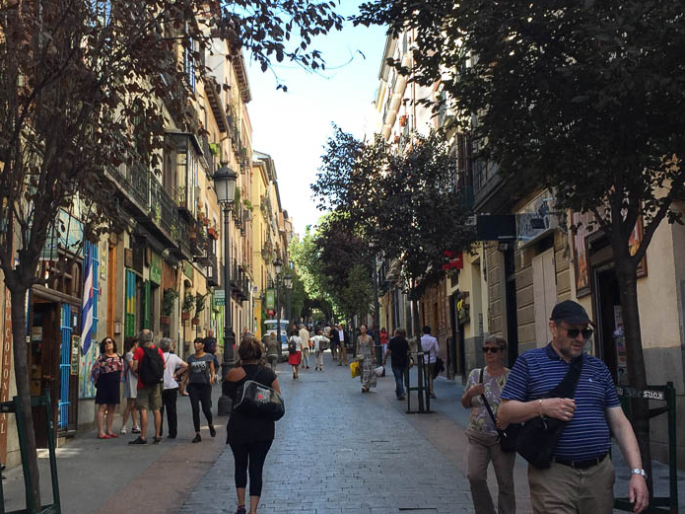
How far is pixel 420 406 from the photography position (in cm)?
1839

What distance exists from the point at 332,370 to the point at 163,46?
33155mm

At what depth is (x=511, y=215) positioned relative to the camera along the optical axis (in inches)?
727

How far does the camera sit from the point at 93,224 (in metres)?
7.29

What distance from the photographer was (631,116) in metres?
6.22

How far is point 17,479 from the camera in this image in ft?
34.9

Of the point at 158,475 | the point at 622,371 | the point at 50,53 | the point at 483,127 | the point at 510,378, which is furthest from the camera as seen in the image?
the point at 622,371

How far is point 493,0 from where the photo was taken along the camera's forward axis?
21.0 feet

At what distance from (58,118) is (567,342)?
3.60 m

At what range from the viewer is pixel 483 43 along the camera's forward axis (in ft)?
21.6

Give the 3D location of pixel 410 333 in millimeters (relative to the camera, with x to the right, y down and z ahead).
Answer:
(3460, 3960, 46107)

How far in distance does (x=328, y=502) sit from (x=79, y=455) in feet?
17.3

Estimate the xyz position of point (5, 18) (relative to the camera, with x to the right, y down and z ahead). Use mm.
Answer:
(-2241, -1587, 5814)

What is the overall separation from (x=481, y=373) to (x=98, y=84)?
403 cm

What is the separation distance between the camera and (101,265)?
653 inches

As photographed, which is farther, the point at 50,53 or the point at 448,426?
the point at 448,426

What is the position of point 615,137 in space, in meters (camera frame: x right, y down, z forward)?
(1.88, -0.82, 6.32)

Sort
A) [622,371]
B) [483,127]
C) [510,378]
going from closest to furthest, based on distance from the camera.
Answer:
1. [510,378]
2. [483,127]
3. [622,371]

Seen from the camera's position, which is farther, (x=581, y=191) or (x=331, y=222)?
(x=331, y=222)

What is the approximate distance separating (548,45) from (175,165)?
21238mm

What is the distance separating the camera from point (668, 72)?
6.00 m

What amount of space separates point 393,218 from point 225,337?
649 cm

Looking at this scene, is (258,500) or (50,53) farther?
(258,500)
